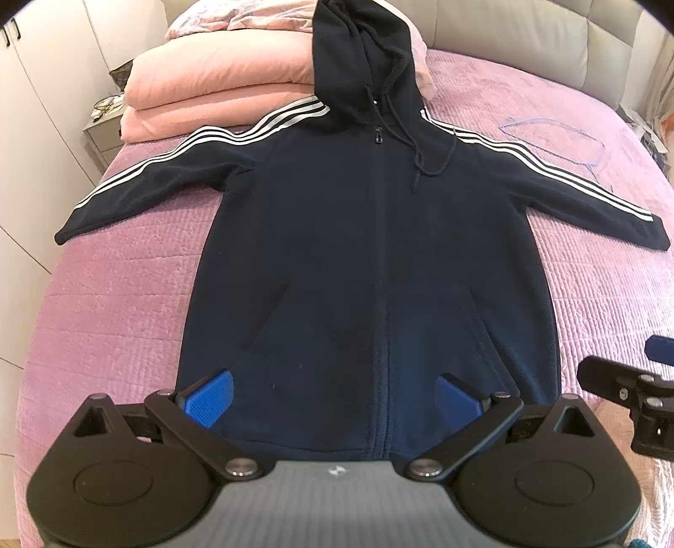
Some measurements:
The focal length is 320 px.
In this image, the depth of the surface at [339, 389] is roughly 33.6 centimetres.
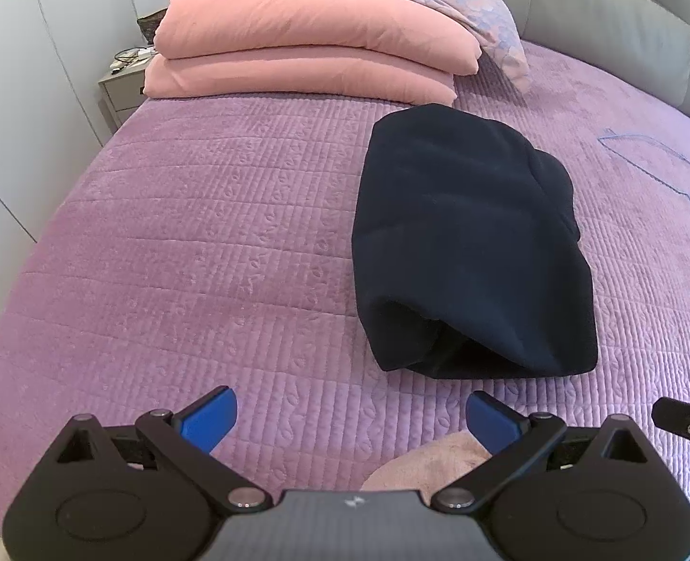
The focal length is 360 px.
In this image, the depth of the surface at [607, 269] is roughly 36.8 centimetres.
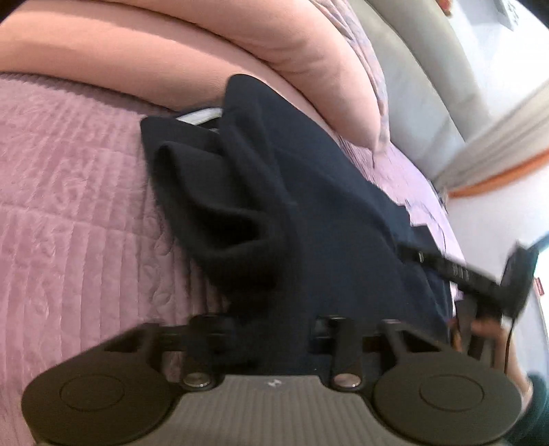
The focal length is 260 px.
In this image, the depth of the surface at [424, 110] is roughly 89.5 centimetres.
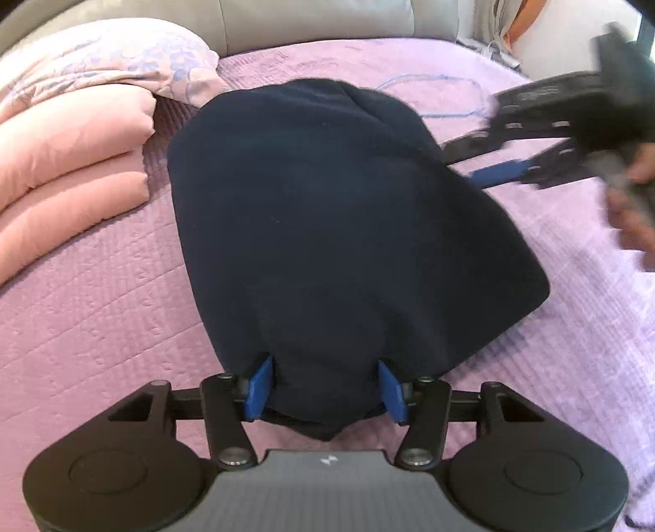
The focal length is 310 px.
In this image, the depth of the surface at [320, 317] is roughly 14.0 centimetres.
